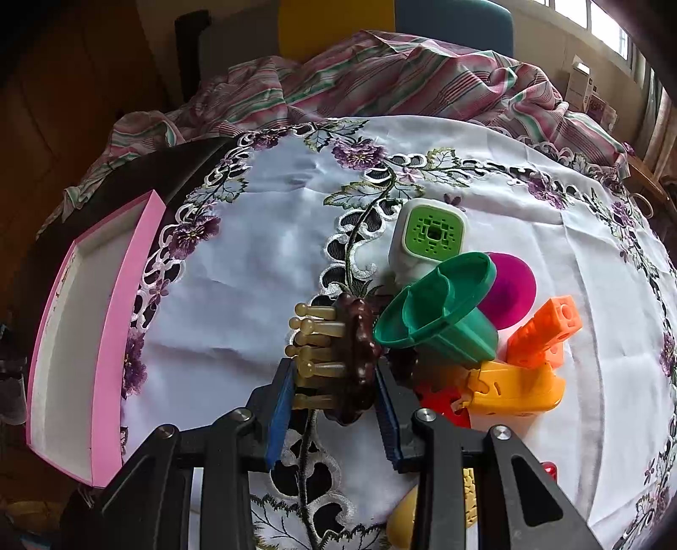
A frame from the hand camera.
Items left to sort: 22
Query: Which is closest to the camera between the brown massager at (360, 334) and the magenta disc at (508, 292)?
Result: brown massager
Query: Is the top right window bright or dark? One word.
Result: Bright
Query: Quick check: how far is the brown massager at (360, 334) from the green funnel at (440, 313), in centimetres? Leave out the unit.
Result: 3.7
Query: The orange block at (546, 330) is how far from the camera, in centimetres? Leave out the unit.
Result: 10.3
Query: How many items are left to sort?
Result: There are 22 items left to sort.
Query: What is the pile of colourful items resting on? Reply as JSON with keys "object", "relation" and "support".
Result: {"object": "pile of colourful items", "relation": "on", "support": "white embroidered cloth"}
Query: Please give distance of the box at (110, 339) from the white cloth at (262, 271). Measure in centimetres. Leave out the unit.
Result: 13.6
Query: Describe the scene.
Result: A black two-fingered gripper reaches over a white cloth with purple flower embroidery, with a brown item with pale knobs between its fingers. Colourful plastic items in green, magenta, orange, yellow and red are piled to the right, and a pink-rimmed tray lies to the left. A striped fabric is bunched up at the back, near a bright window.
